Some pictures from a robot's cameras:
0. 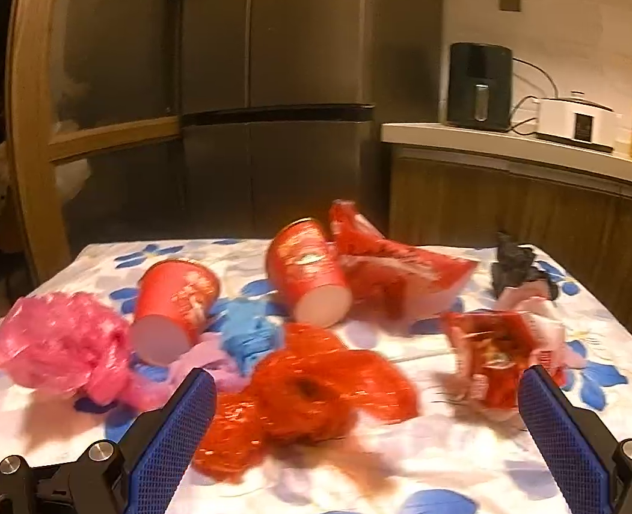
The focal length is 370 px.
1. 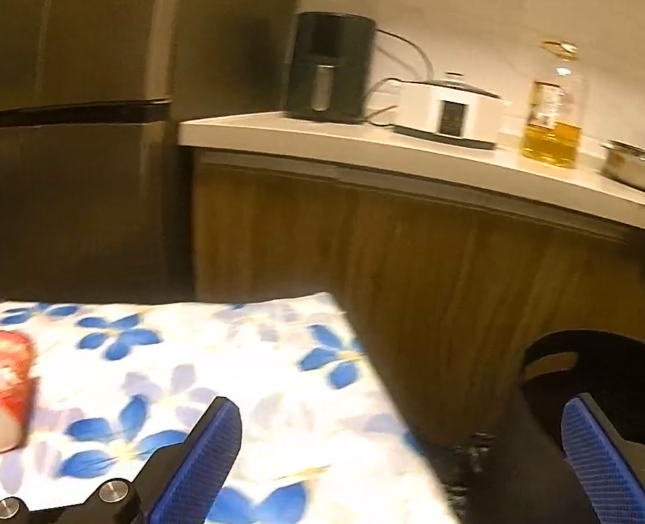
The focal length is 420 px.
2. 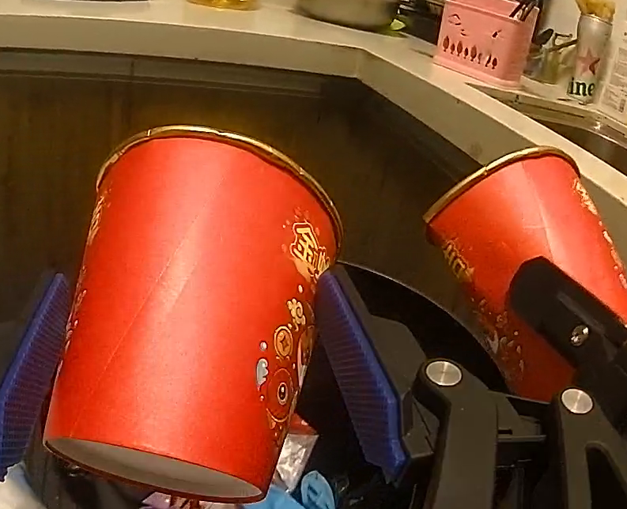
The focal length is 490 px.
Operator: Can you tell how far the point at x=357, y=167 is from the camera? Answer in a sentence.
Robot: From the look of it, the point at x=357, y=167 is 77.4 cm from the camera.
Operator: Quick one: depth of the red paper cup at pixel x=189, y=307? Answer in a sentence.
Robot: The camera is separated from the red paper cup at pixel x=189, y=307 by 9.7 cm.
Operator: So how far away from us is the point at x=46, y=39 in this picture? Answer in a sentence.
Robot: From the lens, the point at x=46, y=39 is about 53.4 cm away.
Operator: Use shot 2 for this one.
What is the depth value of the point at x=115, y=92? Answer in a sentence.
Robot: The point at x=115, y=92 has a depth from the camera of 62.6 cm.
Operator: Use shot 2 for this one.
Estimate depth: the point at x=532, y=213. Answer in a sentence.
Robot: From where the picture was taken, the point at x=532, y=213 is about 15.8 cm away.
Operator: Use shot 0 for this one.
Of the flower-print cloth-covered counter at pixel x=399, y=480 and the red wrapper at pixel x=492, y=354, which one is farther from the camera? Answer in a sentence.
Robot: Given the red wrapper at pixel x=492, y=354 and the flower-print cloth-covered counter at pixel x=399, y=480, the farther one from the lens is the red wrapper.
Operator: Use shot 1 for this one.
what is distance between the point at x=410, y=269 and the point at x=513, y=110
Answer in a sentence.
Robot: The point at x=410, y=269 and the point at x=513, y=110 are 69.3 cm apart.
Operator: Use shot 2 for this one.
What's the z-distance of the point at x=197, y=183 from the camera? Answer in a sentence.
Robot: The estimated depth of the point at x=197, y=183 from the camera is 11.4 cm.
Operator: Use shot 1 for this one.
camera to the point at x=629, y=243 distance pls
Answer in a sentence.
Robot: The camera is separated from the point at x=629, y=243 by 67.5 cm.
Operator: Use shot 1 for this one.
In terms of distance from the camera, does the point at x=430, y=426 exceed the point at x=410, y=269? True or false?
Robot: True.
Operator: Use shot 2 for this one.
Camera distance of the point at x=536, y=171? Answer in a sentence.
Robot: The distance between the lens and the point at x=536, y=171 is 16.5 cm.
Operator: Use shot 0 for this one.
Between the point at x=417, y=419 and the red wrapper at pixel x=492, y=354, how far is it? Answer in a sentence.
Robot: The vector from the red wrapper at pixel x=492, y=354 to the point at x=417, y=419 has a length of 6.6 cm.
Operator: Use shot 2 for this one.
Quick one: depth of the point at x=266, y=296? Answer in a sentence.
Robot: The image puts the point at x=266, y=296 at a depth of 10.8 cm.
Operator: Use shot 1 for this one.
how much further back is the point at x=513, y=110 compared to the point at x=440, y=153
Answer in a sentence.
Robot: With the point at x=440, y=153 set to zero depth, the point at x=513, y=110 sits at 41.7 cm.
